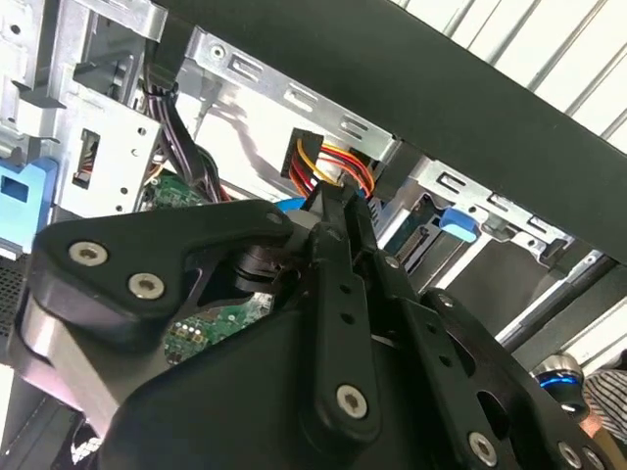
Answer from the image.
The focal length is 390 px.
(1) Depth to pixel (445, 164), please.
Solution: 6.0 in.
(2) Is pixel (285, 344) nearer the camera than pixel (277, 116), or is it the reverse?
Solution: Pixel (285, 344).
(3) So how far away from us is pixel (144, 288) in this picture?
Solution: 2.7 in.
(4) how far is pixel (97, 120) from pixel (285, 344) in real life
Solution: 5.1 in.
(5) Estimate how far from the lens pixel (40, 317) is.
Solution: 2.7 in.
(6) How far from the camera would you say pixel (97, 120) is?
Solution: 6.1 in.
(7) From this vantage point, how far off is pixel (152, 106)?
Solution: 7.0 in.
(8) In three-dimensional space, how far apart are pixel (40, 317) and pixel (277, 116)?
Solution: 10.6 in.
